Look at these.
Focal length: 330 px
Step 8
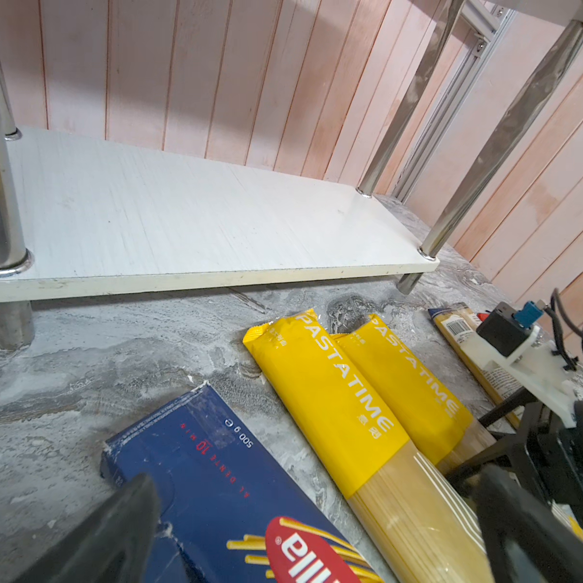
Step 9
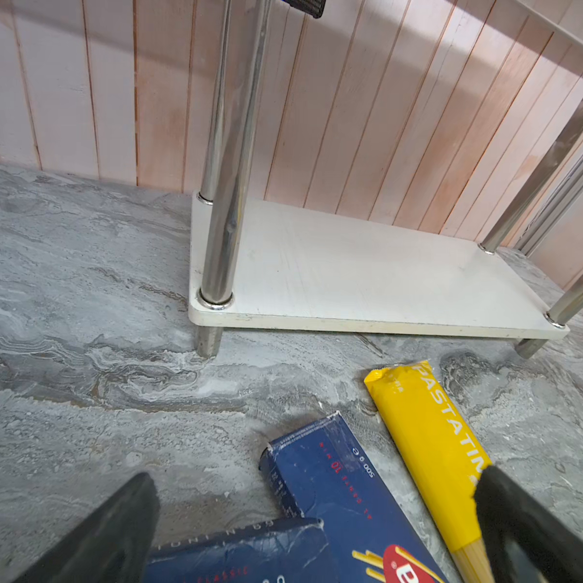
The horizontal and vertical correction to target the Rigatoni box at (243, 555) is 1.3 inches left and 3.5 inches down.
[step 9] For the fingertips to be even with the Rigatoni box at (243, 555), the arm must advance 1.2 inches.
